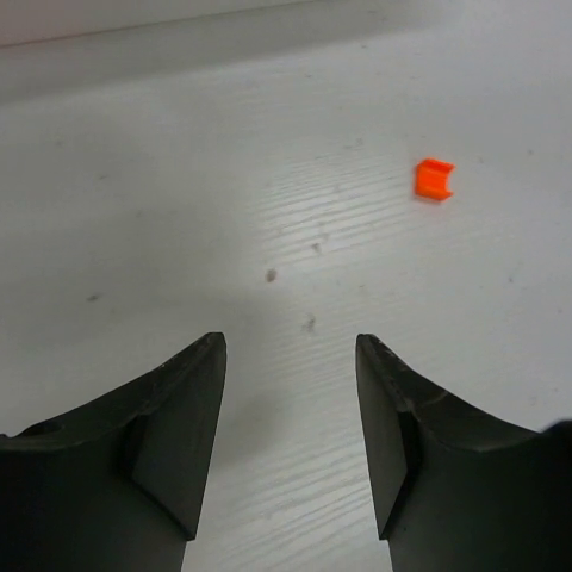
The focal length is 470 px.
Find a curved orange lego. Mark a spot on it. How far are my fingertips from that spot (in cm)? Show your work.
Where the fingertips would meet: at (296, 343), depth ≈ 14.9 cm
Curved orange lego: at (433, 173), depth ≈ 22.7 cm
Forward = object depth − fingertip depth = 22.7 − 14.9 = 7.8 cm
Right of the fingertips ≈ 6.3 cm
Down from the fingertips ≈ -7.4 cm
Straight-line distance = √(forward² + right² + down²) = √(7.8² + 6.3² + (-7.4)²) = 12.5 cm
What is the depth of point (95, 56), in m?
0.19
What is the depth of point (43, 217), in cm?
17.7
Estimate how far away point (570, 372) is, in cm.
24.0
